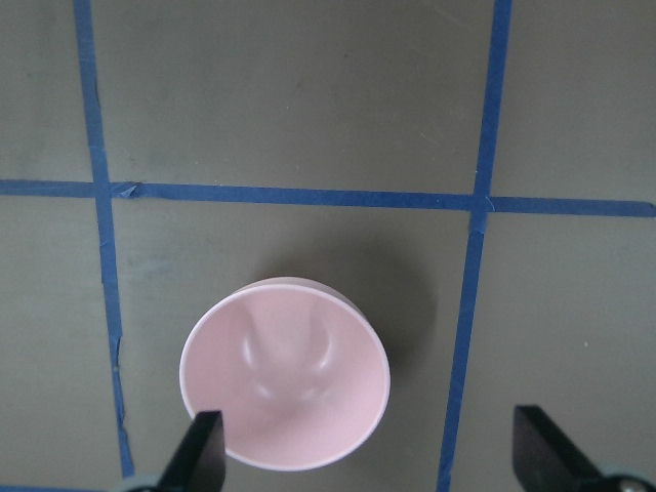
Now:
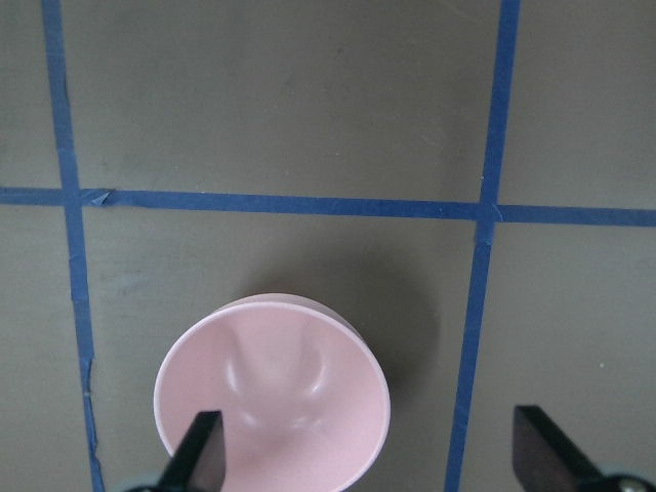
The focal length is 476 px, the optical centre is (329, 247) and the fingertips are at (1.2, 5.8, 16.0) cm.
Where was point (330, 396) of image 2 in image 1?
[336, 370]
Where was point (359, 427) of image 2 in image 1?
[362, 398]
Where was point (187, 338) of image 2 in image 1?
[207, 318]
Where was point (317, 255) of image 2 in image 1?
[325, 242]
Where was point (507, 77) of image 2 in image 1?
[500, 79]
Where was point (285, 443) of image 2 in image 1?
[295, 413]
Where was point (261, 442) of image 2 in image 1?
[274, 412]
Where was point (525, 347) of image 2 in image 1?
[514, 328]
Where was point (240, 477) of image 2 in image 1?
[255, 443]
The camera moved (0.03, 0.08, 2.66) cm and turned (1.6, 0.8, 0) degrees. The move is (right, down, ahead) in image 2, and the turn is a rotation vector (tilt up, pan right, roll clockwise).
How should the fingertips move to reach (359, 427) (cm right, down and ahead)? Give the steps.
Same point in image 1: (362, 398)
Lens distortion: small, but there's too little parallax to triangulate reliably
Estimated depth ≈ 26.2 cm
Right of the camera = (x − centre x) × depth / focal length = (359 − 329) × 26.2 / 476 = 1.7 cm
Down from the camera = (y − centre y) × depth / focal length = (427 − 247) × 26.2 / 476 = 9.9 cm
From the fingertips = (right, down, depth) − fingertips = (1.7, 9.9, 26.2) − (1.2, 5.8, 16.0) = (0.5, 4.1, 10.2) cm
Between the fingers? no
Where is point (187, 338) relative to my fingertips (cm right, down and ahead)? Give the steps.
Same point in image 1: (207, 318)
Lens distortion: small, but there's too little parallax to triangulate reliably
Estimated depth ≈ 23.4 cm
Right of the camera = (x − centre x) × depth / focal length = (187 − 329) × 23.4 / 476 = -7.0 cm
Down from the camera = (y − centre y) × depth / focal length = (338 − 247) × 23.4 / 476 = 4.5 cm
From the fingertips = (right, down, depth) − fingertips = (-7.0, 4.5, 23.4) − (1.2, 5.8, 16.0) = (-8.2, -1.3, 7.4) cm
Between the fingers? no
